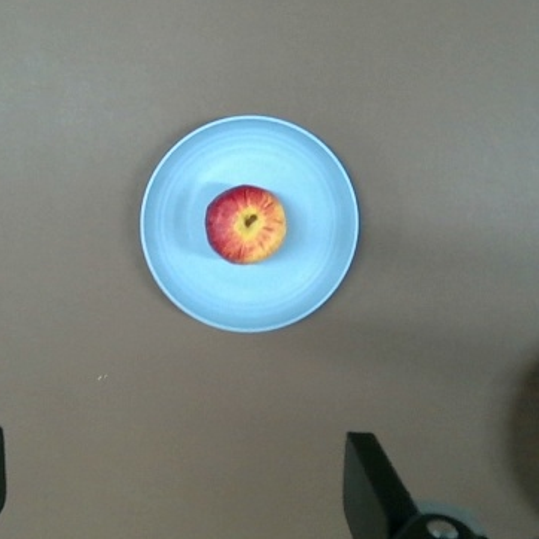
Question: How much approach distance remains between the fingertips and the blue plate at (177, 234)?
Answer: Approx. 38.9 centimeters.

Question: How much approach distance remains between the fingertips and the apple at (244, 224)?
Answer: Approx. 32.3 centimeters.

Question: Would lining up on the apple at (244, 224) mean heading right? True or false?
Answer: True.

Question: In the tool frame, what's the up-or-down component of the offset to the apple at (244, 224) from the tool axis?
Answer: 5.4 centimeters up.

